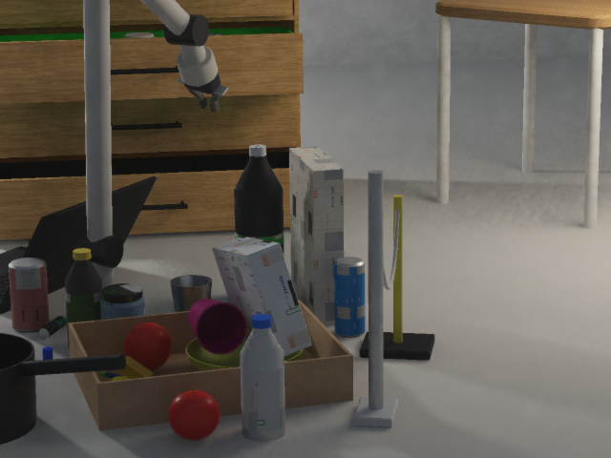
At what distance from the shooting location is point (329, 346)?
2650mm

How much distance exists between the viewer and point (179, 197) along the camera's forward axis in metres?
3.486

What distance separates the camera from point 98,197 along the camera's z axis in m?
2.902

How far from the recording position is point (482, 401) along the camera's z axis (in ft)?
8.391

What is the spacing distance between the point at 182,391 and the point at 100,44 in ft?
2.279

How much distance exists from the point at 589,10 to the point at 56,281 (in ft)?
4.152

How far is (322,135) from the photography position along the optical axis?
4.497m

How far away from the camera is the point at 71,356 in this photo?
271.7 cm

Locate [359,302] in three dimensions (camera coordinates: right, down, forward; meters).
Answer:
(0.094, 0.128, 2.844)

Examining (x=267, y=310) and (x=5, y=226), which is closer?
(x=267, y=310)

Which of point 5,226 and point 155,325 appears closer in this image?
point 155,325

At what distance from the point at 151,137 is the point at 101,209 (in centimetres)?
71.9

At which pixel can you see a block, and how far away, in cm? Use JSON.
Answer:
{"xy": [135, 369], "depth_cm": 258.4}

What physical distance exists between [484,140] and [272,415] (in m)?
2.135

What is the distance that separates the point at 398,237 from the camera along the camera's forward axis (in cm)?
273.4

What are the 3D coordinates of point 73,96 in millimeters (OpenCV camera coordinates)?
(-489, -278, 3446)

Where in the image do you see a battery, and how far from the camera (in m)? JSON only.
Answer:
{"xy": [52, 327], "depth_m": 2.880}

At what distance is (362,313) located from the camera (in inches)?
112.37

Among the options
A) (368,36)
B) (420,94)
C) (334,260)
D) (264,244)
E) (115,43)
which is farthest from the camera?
(368,36)
